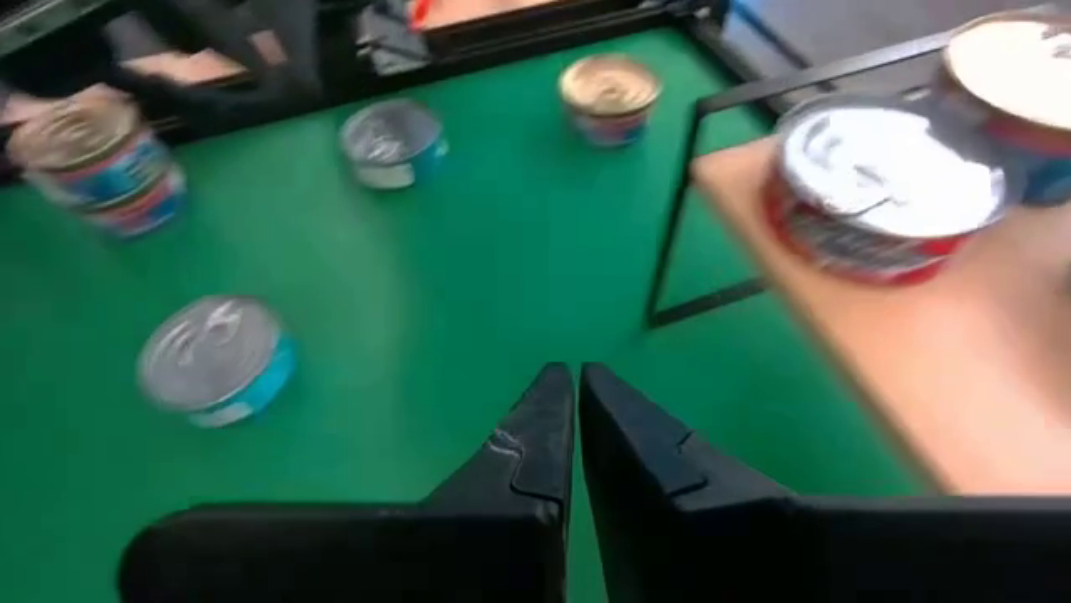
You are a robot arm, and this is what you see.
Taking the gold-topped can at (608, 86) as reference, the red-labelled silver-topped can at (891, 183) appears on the right side in the photo.
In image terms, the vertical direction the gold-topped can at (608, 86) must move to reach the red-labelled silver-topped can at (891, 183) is down.
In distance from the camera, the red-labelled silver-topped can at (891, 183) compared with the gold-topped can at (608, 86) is closer.
